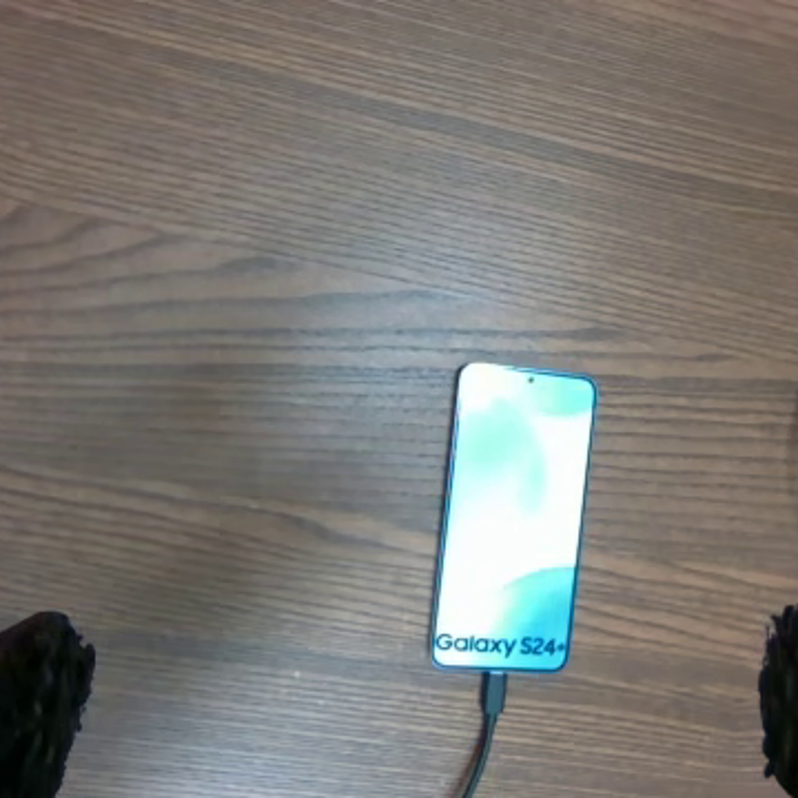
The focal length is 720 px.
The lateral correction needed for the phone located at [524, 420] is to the right.
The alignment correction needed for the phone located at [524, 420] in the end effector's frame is 47 mm right and 103 mm down.
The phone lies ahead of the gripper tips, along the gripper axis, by 263 mm.
